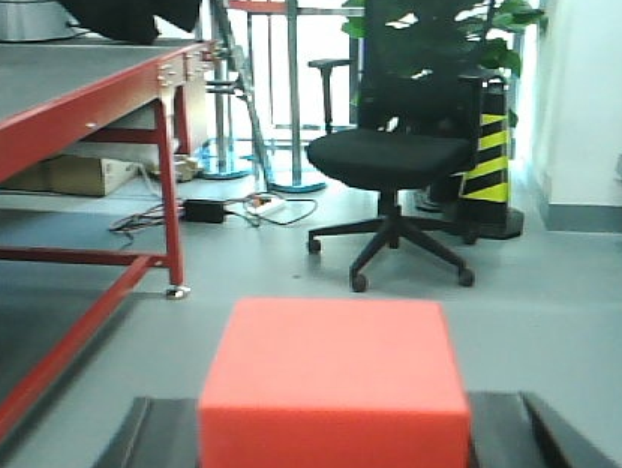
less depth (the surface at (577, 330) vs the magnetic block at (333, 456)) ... The magnetic block at (333, 456).
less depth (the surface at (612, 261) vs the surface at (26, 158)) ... The surface at (26, 158).
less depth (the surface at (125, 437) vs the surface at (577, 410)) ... The surface at (125, 437).
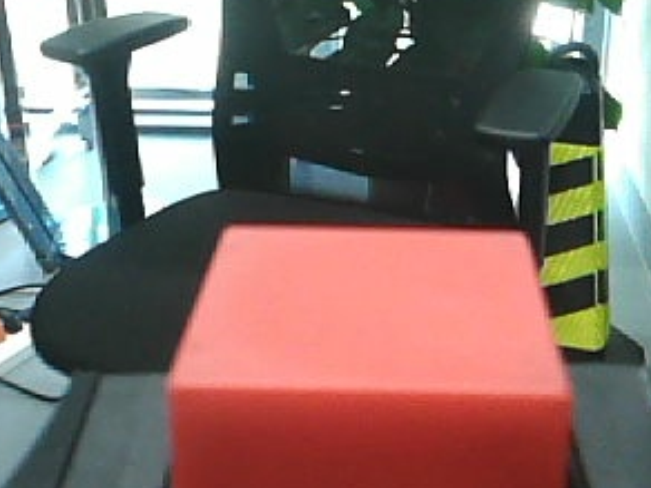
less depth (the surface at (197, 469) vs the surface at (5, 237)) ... The surface at (197, 469).
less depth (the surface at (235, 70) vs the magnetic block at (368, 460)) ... The magnetic block at (368, 460).
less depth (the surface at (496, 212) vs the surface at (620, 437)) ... The surface at (620, 437).
